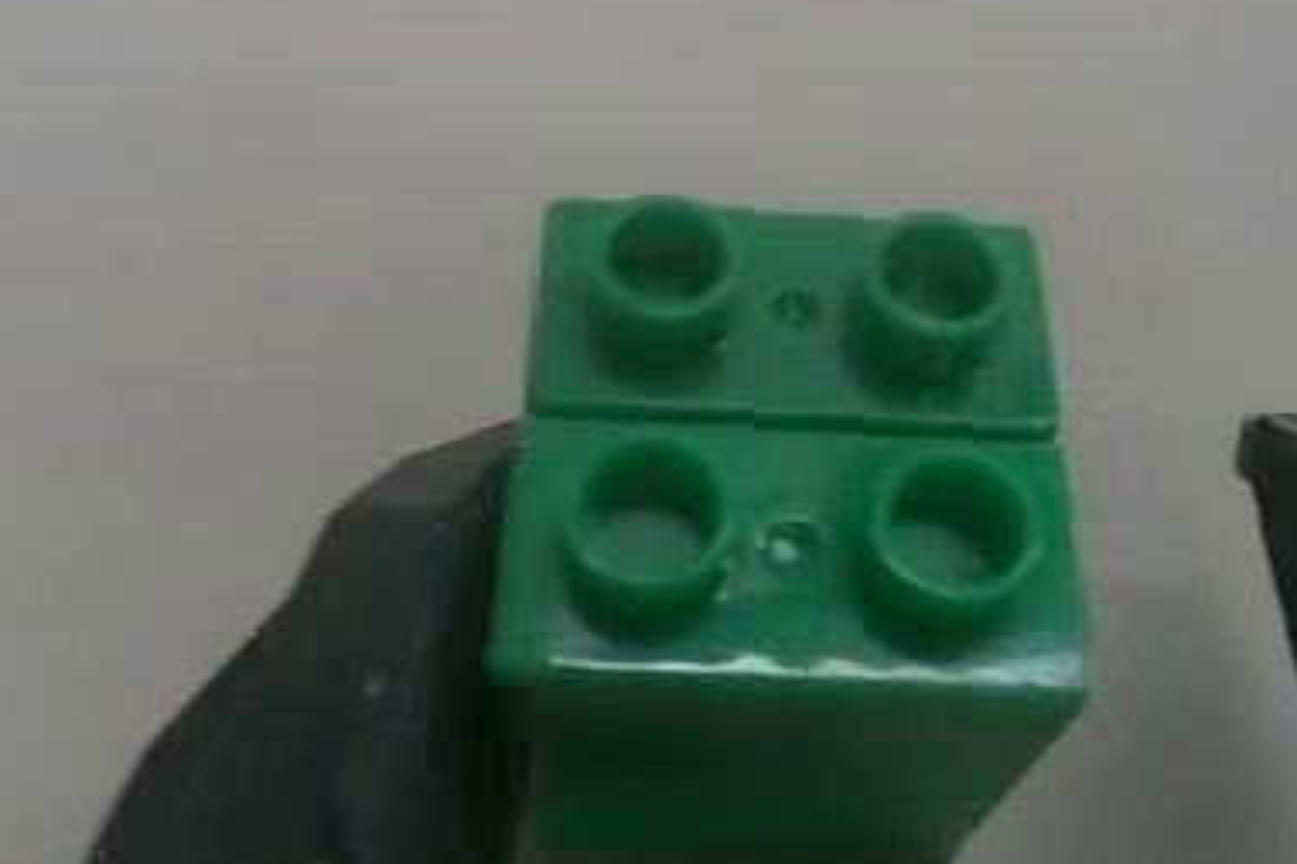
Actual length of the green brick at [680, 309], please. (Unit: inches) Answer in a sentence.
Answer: At its longest, the green brick at [680, 309] measures roughly 1.3 inches.
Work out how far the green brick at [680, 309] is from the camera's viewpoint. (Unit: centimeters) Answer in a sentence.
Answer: The green brick at [680, 309] sits 8.1 centimeters from the camera.
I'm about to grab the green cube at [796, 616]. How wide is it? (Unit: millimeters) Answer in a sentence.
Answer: The real-world width of the green cube at [796, 616] is close to 33 millimeters.
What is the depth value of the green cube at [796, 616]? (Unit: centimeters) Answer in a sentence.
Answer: The z-distance from the camera to the green cube at [796, 616] is 7.5 centimeters.
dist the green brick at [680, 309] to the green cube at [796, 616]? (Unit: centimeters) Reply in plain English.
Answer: Straight-line distance, the green brick at [680, 309] to the green cube at [796, 616]: 2.0 centimeters.
